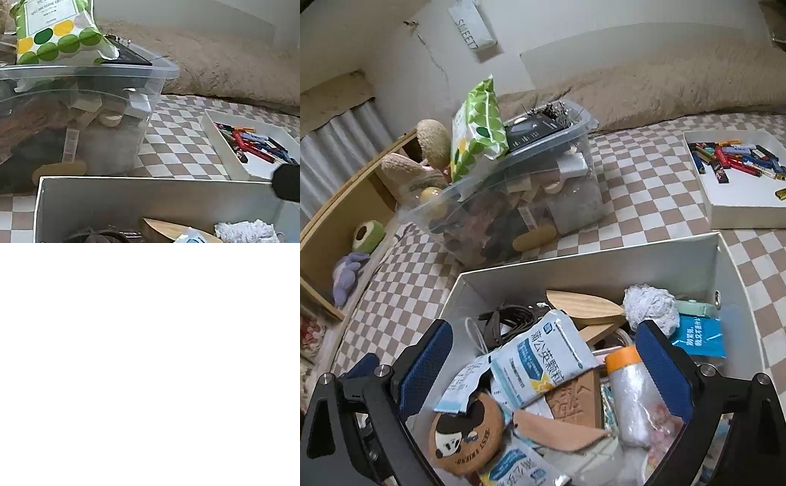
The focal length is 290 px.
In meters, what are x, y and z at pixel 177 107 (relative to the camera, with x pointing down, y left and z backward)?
(-0.044, -0.083, -0.863)

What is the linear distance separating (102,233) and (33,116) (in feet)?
0.607

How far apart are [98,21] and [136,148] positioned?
2.295 feet

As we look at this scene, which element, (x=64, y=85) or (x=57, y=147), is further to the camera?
(x=57, y=147)

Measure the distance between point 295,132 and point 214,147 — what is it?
0.503 meters

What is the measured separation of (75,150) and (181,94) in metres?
0.627

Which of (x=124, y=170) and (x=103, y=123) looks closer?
(x=103, y=123)

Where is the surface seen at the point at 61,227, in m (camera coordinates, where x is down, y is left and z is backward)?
(0.104, 0.086, -0.256)

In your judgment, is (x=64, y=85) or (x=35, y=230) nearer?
(x=35, y=230)

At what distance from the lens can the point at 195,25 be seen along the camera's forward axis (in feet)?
4.170

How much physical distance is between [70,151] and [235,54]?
85.0cm

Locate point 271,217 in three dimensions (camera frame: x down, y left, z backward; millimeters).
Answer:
(115, -169, -347)

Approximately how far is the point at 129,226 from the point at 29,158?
0.603 feet

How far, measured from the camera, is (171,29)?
112.3 cm

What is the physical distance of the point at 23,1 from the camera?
365 mm

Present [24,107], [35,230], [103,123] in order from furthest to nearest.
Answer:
1. [103,123]
2. [24,107]
3. [35,230]

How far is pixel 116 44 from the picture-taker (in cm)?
44.8

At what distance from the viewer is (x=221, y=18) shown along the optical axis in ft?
4.270

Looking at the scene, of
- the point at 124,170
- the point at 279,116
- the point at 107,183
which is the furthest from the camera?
the point at 279,116

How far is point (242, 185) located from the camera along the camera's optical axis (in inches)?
12.22

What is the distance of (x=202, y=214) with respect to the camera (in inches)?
12.07

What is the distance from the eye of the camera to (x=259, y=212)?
33.5 cm

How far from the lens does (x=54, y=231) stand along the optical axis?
0.839 feet
